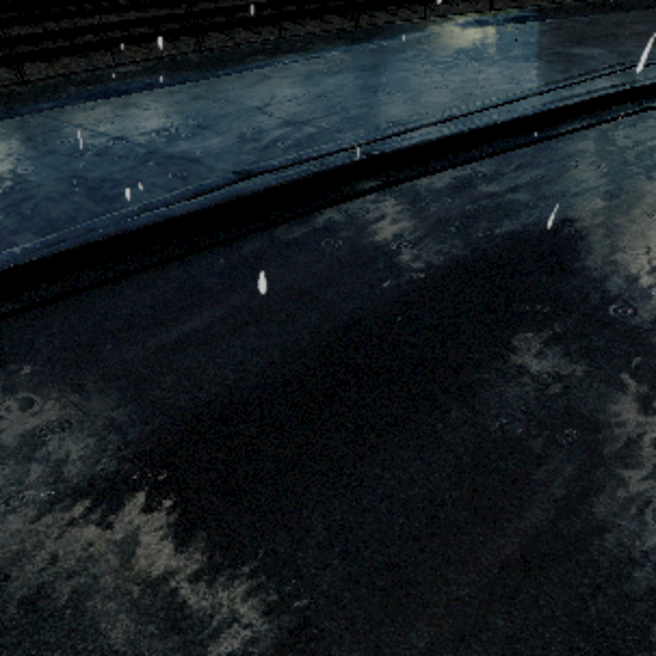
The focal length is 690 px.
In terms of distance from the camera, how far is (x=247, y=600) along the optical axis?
3730 millimetres

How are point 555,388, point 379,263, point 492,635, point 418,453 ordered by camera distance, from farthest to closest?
point 379,263, point 555,388, point 418,453, point 492,635

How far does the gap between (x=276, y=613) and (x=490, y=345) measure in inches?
117

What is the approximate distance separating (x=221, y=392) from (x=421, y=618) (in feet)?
8.88

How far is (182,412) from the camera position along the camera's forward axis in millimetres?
5444

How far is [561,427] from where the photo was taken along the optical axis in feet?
15.1

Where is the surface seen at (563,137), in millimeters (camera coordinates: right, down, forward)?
(3496, -2731, 10371)

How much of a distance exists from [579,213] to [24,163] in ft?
23.3

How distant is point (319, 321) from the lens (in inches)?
252

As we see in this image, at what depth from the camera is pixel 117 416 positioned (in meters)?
5.51

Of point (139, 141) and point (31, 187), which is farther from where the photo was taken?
point (139, 141)

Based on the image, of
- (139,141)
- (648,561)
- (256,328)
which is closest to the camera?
(648,561)

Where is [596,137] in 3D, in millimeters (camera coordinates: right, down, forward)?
(3944, -2731, 10232)

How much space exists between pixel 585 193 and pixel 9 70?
12171 mm

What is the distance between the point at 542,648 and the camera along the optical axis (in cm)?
310

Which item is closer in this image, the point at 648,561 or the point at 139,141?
the point at 648,561

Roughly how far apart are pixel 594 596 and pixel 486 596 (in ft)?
1.92

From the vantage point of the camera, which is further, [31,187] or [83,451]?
[31,187]

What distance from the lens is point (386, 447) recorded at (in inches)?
185

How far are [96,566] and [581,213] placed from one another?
622 centimetres

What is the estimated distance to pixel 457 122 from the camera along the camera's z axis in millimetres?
10539

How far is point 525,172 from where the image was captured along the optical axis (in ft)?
30.3

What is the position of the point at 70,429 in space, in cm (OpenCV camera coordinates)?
(-180, 79, 545)
